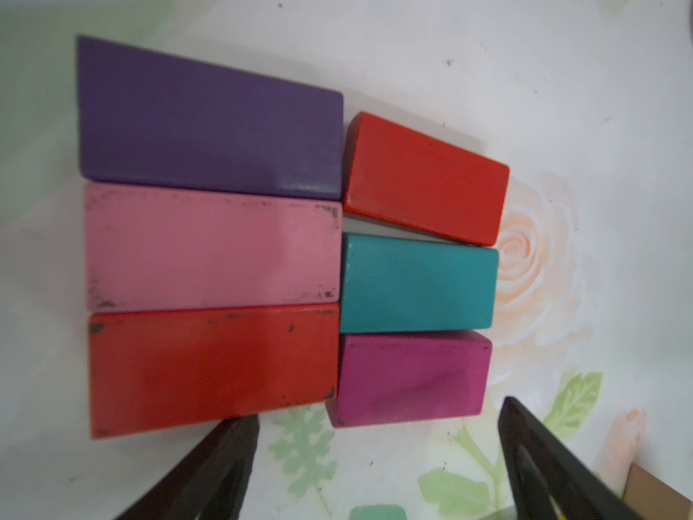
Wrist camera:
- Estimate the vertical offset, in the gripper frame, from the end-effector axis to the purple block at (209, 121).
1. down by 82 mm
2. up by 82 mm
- 2
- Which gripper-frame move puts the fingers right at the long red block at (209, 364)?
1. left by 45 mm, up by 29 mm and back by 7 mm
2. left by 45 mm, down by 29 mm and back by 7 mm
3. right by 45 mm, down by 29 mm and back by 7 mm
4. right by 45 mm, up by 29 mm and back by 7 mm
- 1
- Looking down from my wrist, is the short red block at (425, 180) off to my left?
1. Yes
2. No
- 2
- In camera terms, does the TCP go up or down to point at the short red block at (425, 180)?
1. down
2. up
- 2
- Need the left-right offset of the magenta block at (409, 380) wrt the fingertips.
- Right by 10 mm
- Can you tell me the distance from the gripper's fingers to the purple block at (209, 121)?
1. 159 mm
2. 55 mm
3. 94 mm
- 3
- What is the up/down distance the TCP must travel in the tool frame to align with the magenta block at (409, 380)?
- Up by 4 mm
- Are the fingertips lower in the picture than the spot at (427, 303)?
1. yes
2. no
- 1
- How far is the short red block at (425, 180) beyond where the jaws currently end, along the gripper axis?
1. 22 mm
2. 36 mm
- 2
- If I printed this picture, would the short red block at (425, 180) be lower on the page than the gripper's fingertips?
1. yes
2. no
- 2
